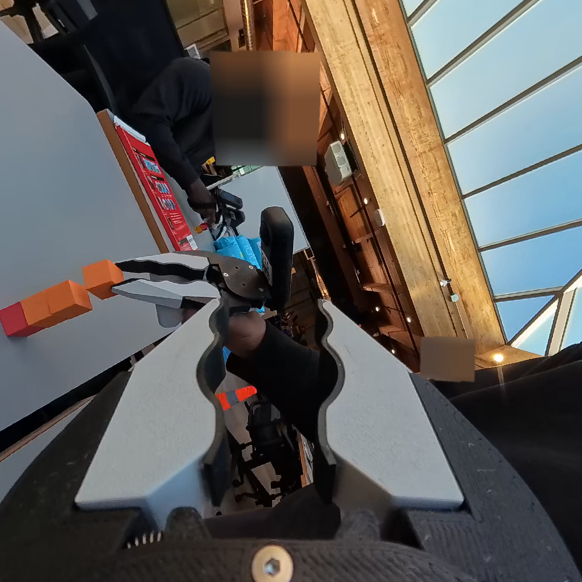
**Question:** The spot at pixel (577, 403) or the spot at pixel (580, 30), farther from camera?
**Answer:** the spot at pixel (580, 30)

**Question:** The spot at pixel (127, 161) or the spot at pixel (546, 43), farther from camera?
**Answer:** the spot at pixel (546, 43)

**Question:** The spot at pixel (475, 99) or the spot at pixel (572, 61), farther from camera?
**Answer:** the spot at pixel (475, 99)

